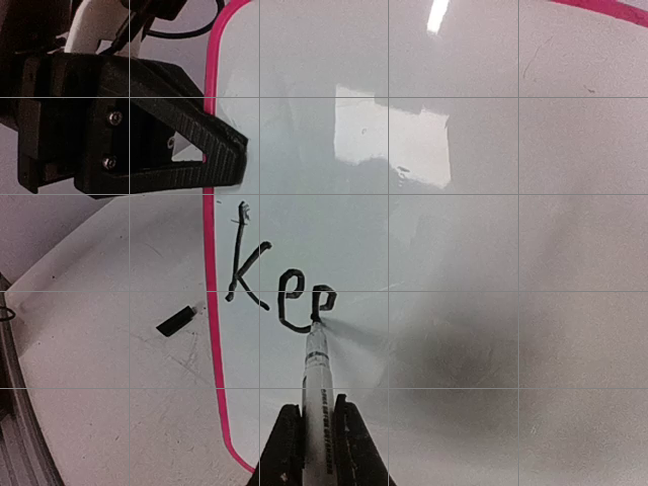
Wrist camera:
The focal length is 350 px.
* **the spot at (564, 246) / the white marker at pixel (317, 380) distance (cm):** 9.2
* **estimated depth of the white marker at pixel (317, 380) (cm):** 10.7
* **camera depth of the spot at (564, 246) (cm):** 9.3
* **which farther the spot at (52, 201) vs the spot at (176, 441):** spot at (52, 201)
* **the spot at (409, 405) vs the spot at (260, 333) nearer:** spot at (409, 405)
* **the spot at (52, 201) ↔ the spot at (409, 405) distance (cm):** 60.6
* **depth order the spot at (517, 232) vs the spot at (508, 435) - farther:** spot at (508, 435)
